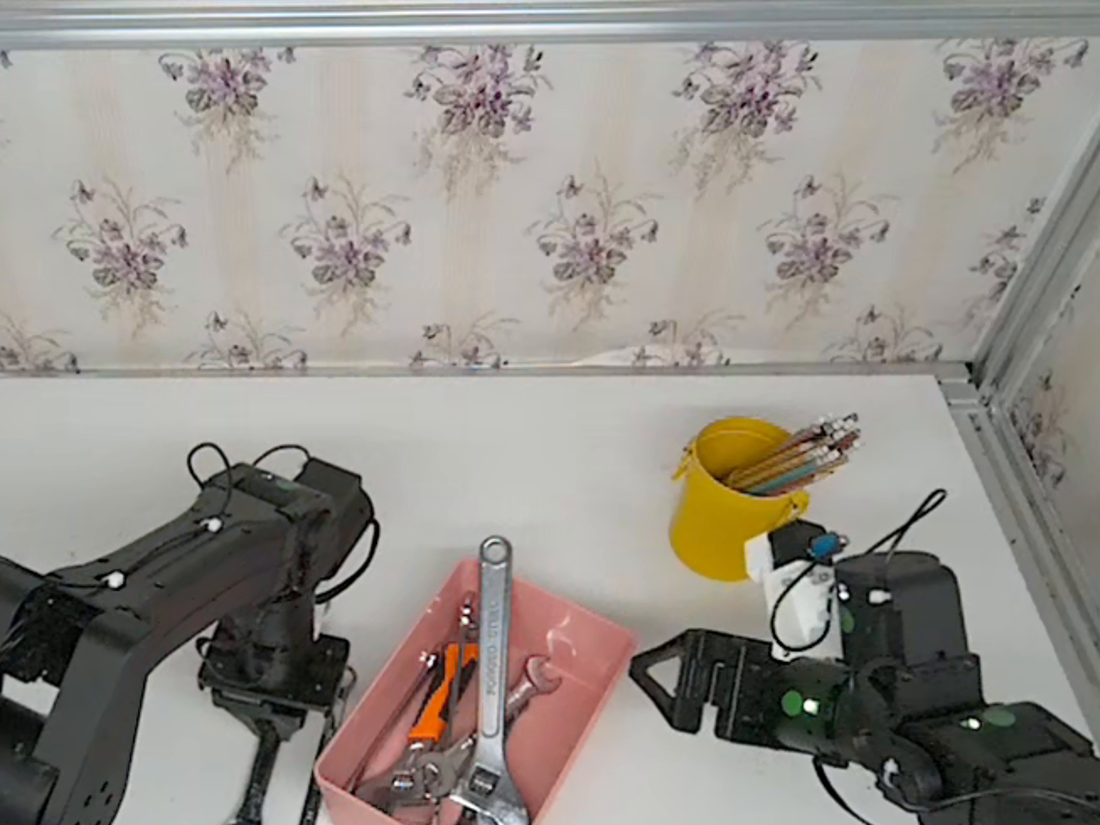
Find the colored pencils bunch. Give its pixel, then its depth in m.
(806, 457), 0.963 m
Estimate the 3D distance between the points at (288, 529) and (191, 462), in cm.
9.3
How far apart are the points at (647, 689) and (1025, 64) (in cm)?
64.7
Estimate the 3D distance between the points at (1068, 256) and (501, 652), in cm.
67.5
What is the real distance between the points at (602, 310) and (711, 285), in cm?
10.8
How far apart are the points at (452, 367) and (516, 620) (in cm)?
36.9
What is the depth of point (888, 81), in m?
1.047
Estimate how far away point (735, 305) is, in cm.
122.5
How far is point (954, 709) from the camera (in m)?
0.674
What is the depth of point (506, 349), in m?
1.258
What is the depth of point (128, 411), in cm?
128.6
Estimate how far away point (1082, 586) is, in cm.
113.6
